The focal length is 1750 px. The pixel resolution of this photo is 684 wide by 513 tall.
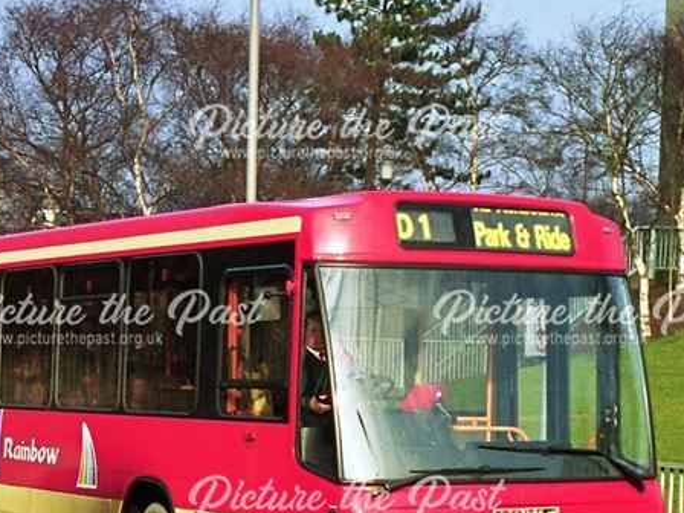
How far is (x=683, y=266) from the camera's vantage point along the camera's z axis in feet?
145

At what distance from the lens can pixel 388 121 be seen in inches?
2563

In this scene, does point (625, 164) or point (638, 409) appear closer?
point (638, 409)

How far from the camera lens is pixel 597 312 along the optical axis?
12.0 meters

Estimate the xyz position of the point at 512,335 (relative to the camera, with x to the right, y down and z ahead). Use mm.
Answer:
(1120, 517, 11531)

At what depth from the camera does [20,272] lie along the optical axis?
15.5 m

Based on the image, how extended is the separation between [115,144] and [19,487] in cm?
3534

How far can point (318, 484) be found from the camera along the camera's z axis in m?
10.9

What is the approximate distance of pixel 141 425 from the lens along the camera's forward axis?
1319 cm

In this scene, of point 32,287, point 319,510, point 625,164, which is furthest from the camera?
point 625,164

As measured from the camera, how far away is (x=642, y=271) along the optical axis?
4408cm

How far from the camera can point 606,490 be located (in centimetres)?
1141

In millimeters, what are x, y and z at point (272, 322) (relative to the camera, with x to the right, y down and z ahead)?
(-461, 441, 11642)

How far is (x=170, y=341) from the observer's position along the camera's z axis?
42.5 ft

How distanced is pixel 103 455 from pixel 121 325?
1.03 meters

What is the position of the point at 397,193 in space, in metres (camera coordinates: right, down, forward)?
(0.37, -0.42, 11.65)

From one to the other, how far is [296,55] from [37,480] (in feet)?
146

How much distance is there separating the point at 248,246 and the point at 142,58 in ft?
128

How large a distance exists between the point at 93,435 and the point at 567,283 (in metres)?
4.20

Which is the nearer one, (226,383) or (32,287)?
(226,383)

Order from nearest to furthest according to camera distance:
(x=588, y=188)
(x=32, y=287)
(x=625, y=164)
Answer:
1. (x=32, y=287)
2. (x=625, y=164)
3. (x=588, y=188)

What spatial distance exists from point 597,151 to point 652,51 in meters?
3.27

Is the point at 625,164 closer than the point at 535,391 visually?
No
